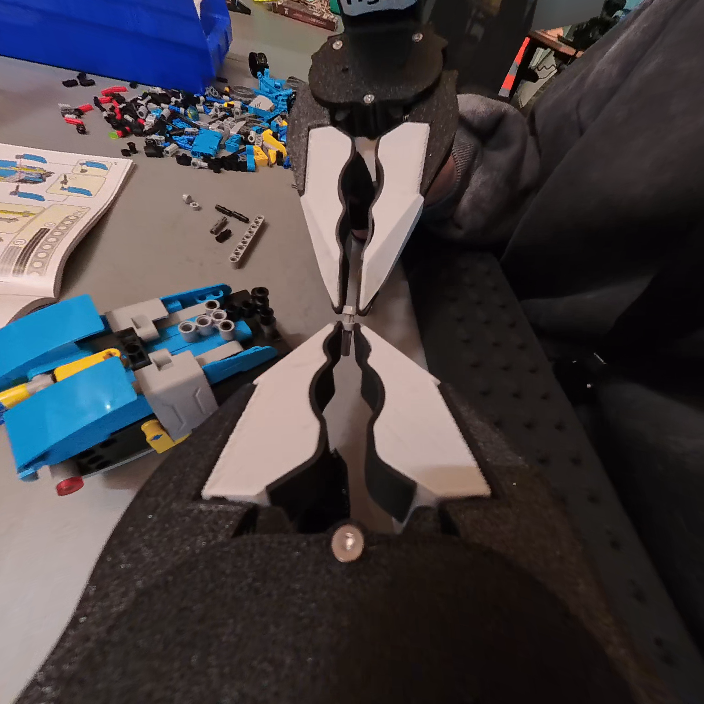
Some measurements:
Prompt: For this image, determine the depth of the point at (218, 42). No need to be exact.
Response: Roughly 41cm from the viewpoint.

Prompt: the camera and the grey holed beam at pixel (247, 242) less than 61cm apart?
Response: Yes.

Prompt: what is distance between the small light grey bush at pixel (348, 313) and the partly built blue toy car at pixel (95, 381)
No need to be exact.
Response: About 11cm.

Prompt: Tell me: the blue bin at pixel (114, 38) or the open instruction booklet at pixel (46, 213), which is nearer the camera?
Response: I'd say the open instruction booklet.

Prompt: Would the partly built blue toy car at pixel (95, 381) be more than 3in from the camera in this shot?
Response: Yes.

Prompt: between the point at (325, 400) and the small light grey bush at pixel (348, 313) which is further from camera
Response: That's the small light grey bush at pixel (348, 313).

